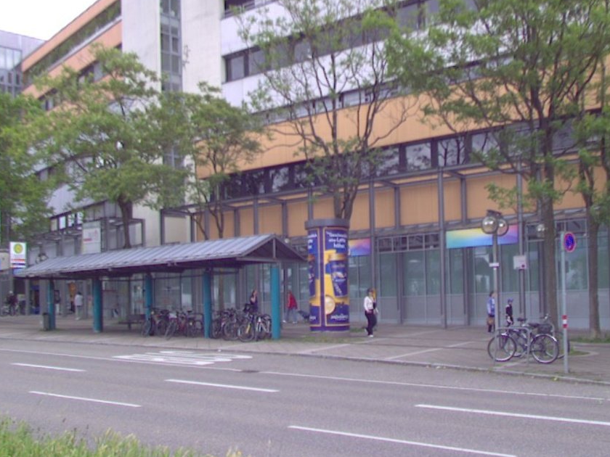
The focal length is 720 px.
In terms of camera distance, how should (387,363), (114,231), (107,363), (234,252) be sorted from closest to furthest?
(387,363), (107,363), (234,252), (114,231)

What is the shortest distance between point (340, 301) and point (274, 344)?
272 cm

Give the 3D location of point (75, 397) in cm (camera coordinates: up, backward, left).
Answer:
(-277, -1213, 384)

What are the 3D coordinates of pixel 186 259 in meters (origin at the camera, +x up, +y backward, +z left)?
(-1.10, -26.43, 4.28)

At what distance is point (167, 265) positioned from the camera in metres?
26.2

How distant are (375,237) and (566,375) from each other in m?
17.1

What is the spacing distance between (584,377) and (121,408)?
9332 mm

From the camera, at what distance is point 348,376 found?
1640 centimetres

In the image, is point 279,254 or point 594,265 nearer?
point 594,265

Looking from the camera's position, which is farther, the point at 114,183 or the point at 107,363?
the point at 114,183

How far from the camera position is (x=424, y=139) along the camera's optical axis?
33.3 metres

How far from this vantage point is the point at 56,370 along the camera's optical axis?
17.6 meters

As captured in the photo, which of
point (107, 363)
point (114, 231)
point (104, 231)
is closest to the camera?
point (107, 363)

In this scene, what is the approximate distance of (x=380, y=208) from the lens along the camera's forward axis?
34340 mm

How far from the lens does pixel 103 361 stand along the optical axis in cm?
2110

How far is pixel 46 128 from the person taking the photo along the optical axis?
3407 cm

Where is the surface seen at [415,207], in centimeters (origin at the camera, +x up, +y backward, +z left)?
(89, -3320, -507)

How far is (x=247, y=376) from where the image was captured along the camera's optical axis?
53.3ft

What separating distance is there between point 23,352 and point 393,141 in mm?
18485

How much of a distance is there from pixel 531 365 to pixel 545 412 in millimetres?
6405

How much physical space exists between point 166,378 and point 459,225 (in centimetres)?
1827

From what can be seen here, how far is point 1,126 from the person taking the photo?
4133 centimetres

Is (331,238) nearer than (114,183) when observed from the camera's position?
Yes
